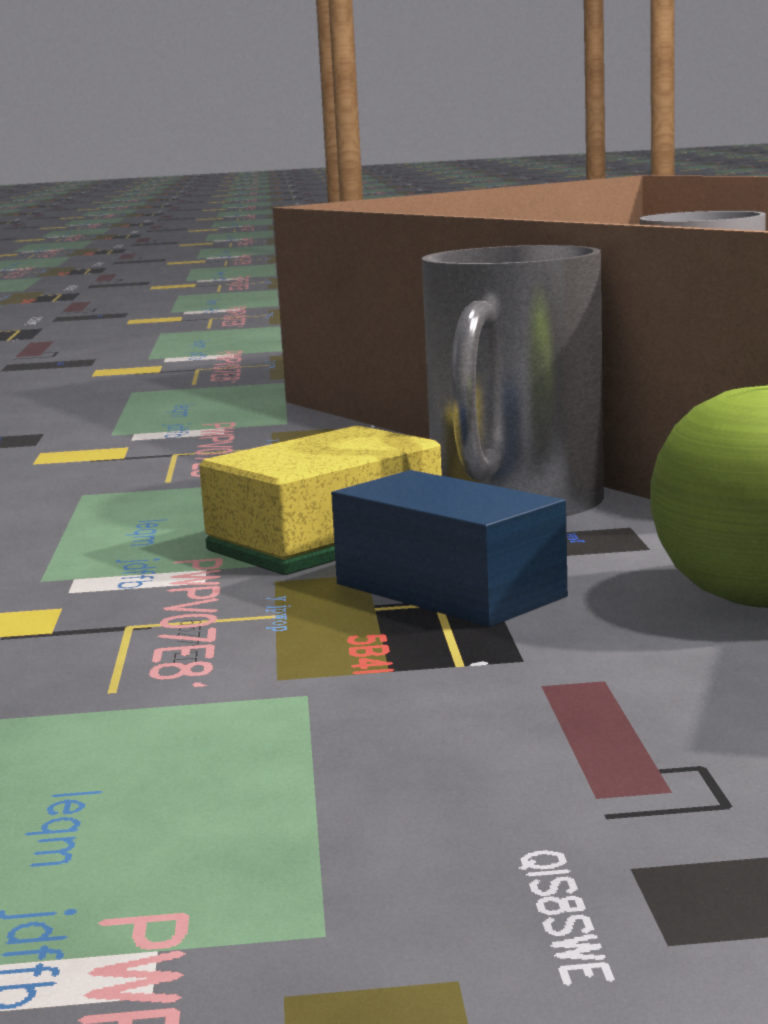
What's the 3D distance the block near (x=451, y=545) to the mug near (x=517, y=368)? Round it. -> Approximately 13 cm.
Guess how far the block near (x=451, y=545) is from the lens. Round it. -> Approximately 52 cm.
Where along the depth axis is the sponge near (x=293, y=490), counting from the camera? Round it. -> Approximately 58 cm.
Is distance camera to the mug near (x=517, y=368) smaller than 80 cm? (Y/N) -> Y.
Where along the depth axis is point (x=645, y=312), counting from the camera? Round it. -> Approximately 65 cm.
